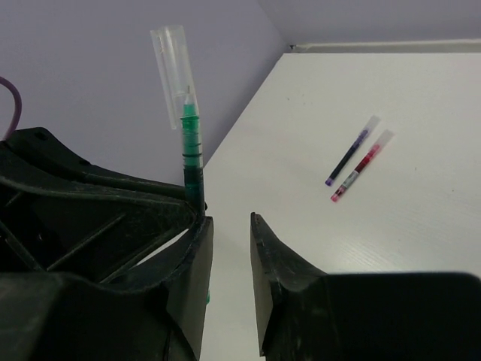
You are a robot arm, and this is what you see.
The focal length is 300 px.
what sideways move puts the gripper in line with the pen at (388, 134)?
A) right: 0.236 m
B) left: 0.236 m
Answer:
A) right: 0.236 m
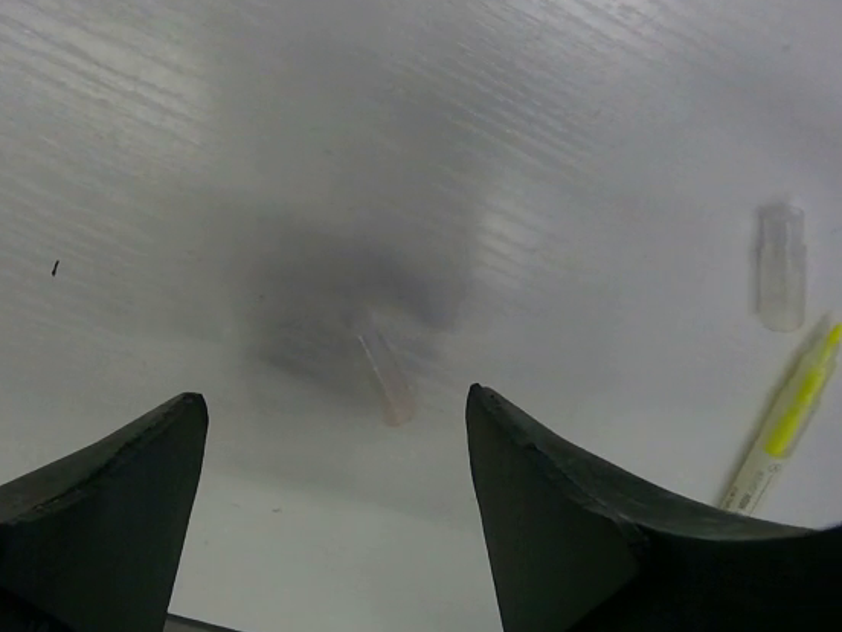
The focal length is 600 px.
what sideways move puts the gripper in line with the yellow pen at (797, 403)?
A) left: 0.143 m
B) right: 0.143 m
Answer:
B) right: 0.143 m
